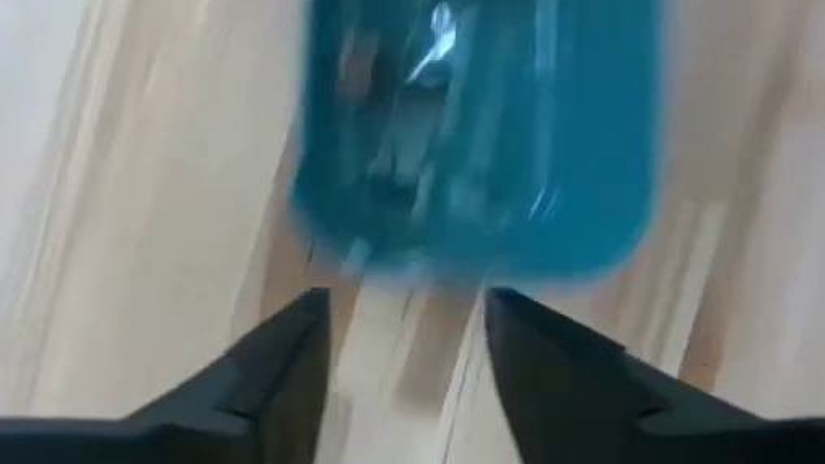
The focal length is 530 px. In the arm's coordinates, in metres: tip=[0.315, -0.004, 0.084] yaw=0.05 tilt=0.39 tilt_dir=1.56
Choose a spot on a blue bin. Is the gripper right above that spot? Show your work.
Blue bin: pixel (479, 103)
Spot straight below the gripper: (389, 282)
Offset right in the image ≈ 0.034 m
Offset up in the image ≈ 0.068 m
Image right, in the arm's axes = (cos(yaw), sin(yaw)) = (cos(0.05), sin(0.05)) = (0.999, 0.050)
Image up, in the arm's axes = (-sin(yaw), cos(yaw)) = (-0.050, 0.999)
Move = offset right * image right + offset up * image up = 0.034 * (0.999, 0.050) + 0.068 * (-0.050, 0.999) = (0.031, 0.070) m
New position = tip + move = (0.315, -0.004) + (0.031, 0.070) = (0.346, 0.066) m
Distance to move = sqrt(0.031^2 + 0.070^2) = 0.077 m
Lined up (within 0.02 m)? 0.077 >= 0.02, so no
